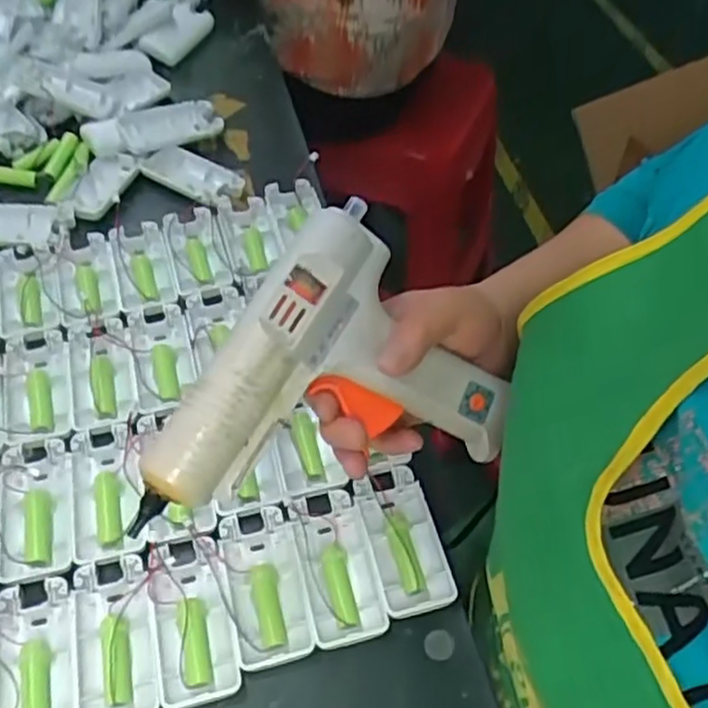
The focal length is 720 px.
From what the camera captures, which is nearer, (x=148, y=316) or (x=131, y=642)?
(x=131, y=642)

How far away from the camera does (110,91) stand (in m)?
0.78

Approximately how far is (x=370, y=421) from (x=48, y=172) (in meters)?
0.47

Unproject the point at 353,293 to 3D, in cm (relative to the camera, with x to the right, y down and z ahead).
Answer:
(0.0, -3.2, 38.8)

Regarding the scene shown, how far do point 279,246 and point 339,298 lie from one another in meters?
0.27

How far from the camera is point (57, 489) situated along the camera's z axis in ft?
1.61

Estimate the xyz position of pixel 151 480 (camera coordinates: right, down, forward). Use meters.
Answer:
(-0.097, 0.061, 0.345)

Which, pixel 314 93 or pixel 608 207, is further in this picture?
pixel 314 93

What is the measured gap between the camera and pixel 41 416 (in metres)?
0.52

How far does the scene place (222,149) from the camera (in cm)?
73.0

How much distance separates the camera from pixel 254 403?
35.9 centimetres

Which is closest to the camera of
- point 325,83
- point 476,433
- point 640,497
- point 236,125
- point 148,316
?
point 640,497

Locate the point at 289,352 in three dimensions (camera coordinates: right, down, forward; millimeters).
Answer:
(-33, -1, 366)

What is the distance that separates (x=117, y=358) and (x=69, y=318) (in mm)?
61

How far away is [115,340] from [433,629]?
318mm

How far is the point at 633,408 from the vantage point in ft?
0.98

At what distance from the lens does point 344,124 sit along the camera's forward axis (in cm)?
112.7

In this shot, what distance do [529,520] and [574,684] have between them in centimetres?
7.0

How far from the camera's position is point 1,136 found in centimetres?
70.7

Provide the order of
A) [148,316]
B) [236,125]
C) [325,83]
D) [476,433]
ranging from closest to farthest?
[476,433] < [148,316] < [236,125] < [325,83]

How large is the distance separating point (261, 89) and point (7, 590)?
0.66 metres

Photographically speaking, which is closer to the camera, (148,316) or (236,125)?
(148,316)

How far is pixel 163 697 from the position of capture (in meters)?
0.41
